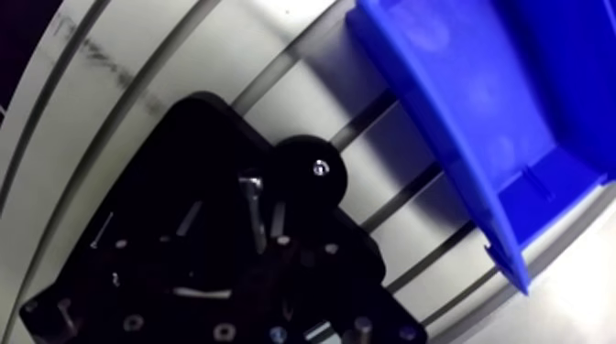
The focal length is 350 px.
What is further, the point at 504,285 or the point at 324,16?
the point at 504,285

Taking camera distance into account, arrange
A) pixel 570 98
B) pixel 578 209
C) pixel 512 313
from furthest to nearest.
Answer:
pixel 512 313, pixel 578 209, pixel 570 98

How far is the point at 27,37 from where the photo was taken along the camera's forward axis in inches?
5.94

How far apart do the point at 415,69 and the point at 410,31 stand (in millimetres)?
77

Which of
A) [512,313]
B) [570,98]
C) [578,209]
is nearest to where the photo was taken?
[570,98]

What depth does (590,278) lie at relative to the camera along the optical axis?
22.0 cm

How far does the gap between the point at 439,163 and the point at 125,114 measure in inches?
7.06

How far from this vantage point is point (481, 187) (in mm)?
113

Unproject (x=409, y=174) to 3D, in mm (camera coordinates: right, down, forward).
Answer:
(58, -4, 190)

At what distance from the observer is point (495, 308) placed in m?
0.225

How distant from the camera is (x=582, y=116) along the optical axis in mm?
152

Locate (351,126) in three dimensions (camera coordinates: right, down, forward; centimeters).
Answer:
(2.5, -2.9, 18.3)

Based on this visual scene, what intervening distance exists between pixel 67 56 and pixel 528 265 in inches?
13.66

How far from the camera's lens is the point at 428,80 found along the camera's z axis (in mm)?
98

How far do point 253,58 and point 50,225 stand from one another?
0.191 m

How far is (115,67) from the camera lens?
163mm

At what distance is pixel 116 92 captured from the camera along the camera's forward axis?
169 millimetres

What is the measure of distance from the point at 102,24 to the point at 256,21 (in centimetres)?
8.6

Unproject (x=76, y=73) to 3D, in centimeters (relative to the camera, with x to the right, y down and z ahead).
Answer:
(-13.0, -6.2, 16.3)

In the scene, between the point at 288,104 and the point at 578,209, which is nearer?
the point at 288,104

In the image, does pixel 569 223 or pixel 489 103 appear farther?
pixel 569 223

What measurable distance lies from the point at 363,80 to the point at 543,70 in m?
0.110

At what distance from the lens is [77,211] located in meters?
0.197
